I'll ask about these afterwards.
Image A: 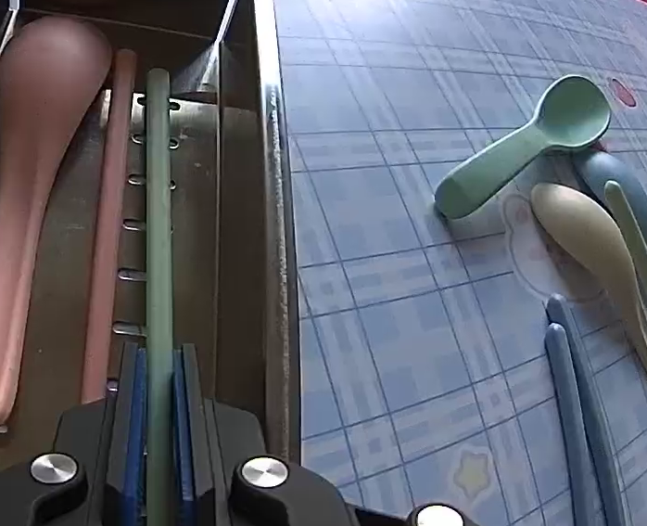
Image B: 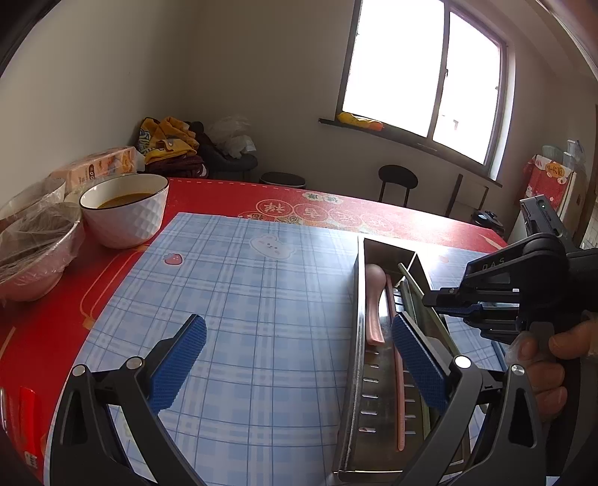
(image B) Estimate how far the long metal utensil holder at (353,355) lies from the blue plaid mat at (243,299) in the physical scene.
In the real scene, the blue plaid mat at (243,299) and the long metal utensil holder at (353,355) are separated by 12.6 cm, point to point.
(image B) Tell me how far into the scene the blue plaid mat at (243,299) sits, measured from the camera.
Seen from the camera, the blue plaid mat at (243,299) lies at a depth of 23.1 cm.
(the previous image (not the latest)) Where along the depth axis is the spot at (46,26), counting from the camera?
The range from the camera to the spot at (46,26) is 15.3 cm.
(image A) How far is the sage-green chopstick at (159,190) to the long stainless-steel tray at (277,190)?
The distance of the sage-green chopstick at (159,190) from the long stainless-steel tray at (277,190) is about 3.6 cm.
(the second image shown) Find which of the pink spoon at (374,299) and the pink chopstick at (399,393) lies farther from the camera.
Comparing how far the pink spoon at (374,299) and the pink chopstick at (399,393) are from the camera, the farther is the pink spoon.
